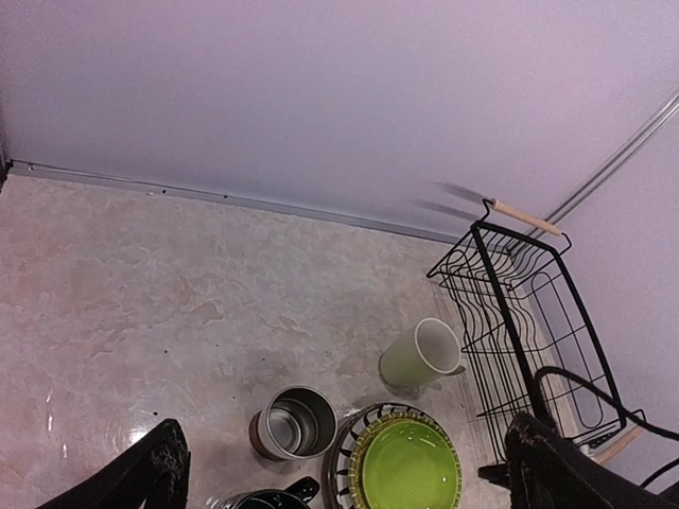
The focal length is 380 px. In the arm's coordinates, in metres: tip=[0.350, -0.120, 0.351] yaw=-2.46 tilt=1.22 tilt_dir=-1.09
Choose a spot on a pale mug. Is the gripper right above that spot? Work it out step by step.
Pale mug: pixel (422, 361)
Spot straight below the gripper: (189, 489)
Gap right in the image ≈ 0.247 m
Gap up in the image ≈ 0.170 m
Image right, in the arm's axes = (cos(yaw), sin(yaw)) = (cos(-2.46), sin(-2.46)) = (-0.777, -0.630)
Image up, in the arm's axes = (-sin(yaw), cos(yaw)) = (0.630, -0.777)
Move = gap right × image right + gap up × image up = 0.247 × (-0.777, -0.630) + 0.170 × (0.630, -0.777) = (-0.085, -0.288) m
Goal = tip + move = (0.350, -0.120) + (-0.085, -0.288) = (0.265, -0.408) m
Distance to move = √((-0.085)² + (-0.288)²) = 0.300 m
Lined up (within 0.02 m)? 0.300 ≥ 0.02, so no
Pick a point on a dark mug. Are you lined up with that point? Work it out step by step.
Dark mug: pixel (298, 493)
Spot straight below the gripper: (189, 489)
Gap right in the image ≈ 0.099 m
Gap up in the image ≈ 0.006 m
Image right, in the arm's axes = (cos(yaw), sin(yaw)) = (cos(-2.46), sin(-2.46)) = (-0.777, -0.630)
Image up, in the arm's axes = (-sin(yaw), cos(yaw)) = (0.630, -0.777)
Move = gap right × image right + gap up × image up = 0.099 × (-0.777, -0.630) + 0.006 × (0.630, -0.777) = (-0.073, -0.067) m
Goal = tip + move = (0.350, -0.120) + (-0.073, -0.067) = (0.277, -0.187) m
Distance to move = √((-0.073)² + (-0.067)²) = 0.099 m
Lined up (within 0.02 m)? 0.099 ≥ 0.02, so no
